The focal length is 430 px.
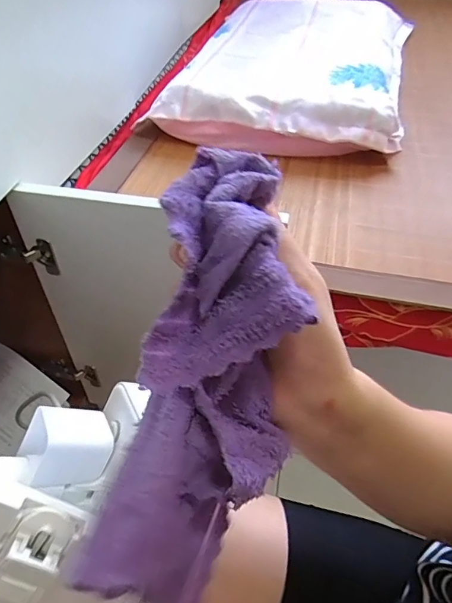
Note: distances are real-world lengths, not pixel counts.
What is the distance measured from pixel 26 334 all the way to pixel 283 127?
541 millimetres

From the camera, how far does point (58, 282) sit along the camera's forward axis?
23.08 inches

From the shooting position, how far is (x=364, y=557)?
494 millimetres

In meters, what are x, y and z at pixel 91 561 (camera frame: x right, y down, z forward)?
(-0.054, 0.105, 0.175)

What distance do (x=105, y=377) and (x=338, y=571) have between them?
1.455 ft

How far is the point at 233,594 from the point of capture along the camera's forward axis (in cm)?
39.5

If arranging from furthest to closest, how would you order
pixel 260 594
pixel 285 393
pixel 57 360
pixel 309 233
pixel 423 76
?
pixel 423 76 → pixel 57 360 → pixel 309 233 → pixel 260 594 → pixel 285 393

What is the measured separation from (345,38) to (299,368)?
0.930 meters

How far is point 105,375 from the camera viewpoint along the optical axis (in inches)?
28.91

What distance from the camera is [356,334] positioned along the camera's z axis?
1.798ft

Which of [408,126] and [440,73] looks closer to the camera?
[408,126]

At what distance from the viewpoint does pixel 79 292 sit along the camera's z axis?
1.948 ft

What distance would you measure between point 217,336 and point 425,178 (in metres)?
0.618

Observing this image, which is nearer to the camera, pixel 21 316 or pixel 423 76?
pixel 21 316

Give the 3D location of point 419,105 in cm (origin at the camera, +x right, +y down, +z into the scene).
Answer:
(37.6, -38.1, 85.1)

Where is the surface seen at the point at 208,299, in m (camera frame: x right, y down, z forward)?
(-0.008, -0.001, 0.190)

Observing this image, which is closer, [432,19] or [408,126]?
[408,126]

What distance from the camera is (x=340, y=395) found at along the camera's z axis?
21.4cm

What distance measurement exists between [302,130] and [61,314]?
46.6cm

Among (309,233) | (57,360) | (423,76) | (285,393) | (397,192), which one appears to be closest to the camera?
(285,393)

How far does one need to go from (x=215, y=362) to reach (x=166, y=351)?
0.025 metres

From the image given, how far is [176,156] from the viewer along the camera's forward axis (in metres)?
0.709

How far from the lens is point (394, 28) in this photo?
101.7cm
